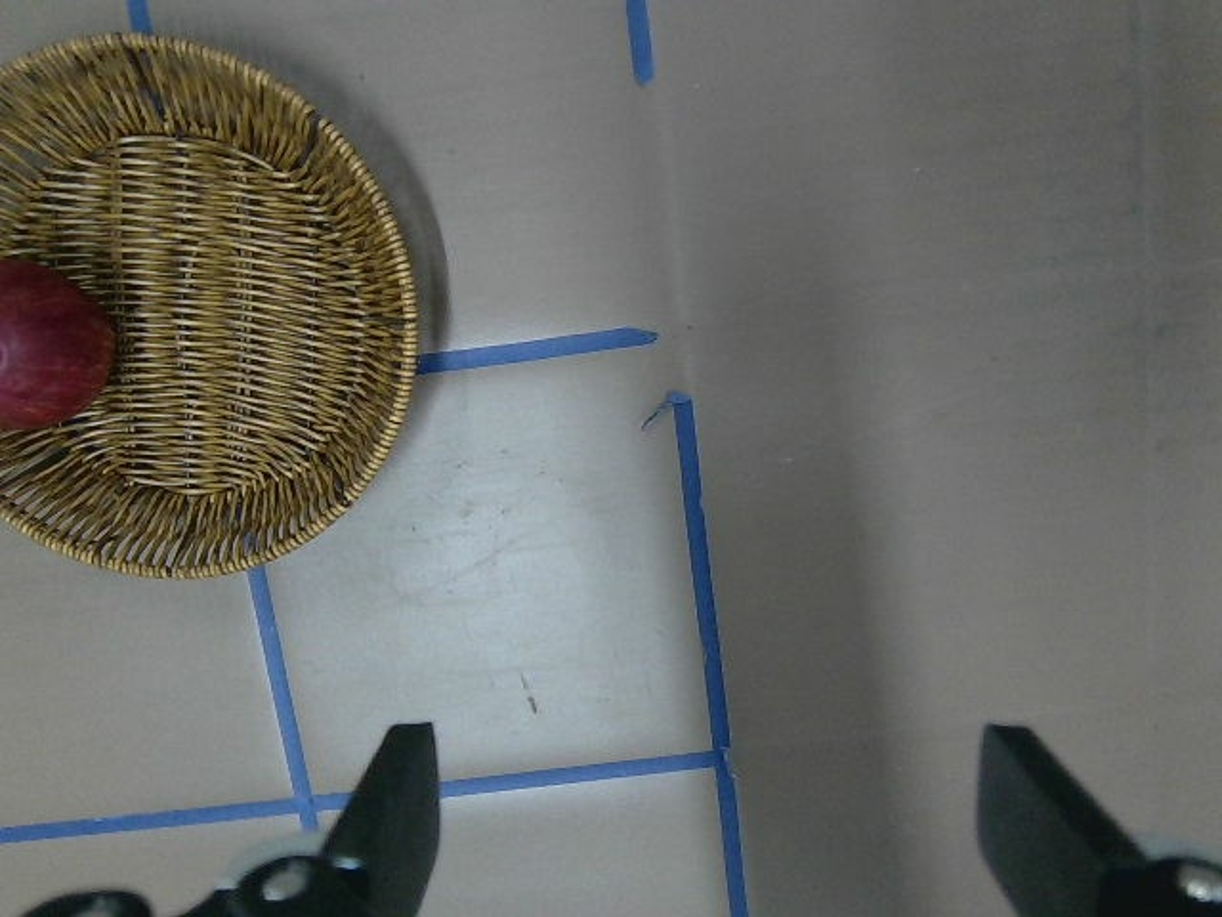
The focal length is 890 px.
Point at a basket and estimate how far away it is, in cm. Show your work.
Position in the image: (172, 176)
Endpoints: (209, 50), (209, 575)
Size in pixels = 575 - 50 = 525 px
Real size ≈ 24.3 cm
Depth = focal length × real size / size in pixels = 890 × 24.3 / 525 = 41.2 cm
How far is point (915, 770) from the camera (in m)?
0.496
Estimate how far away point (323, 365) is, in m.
0.452
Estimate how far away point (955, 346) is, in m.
0.451
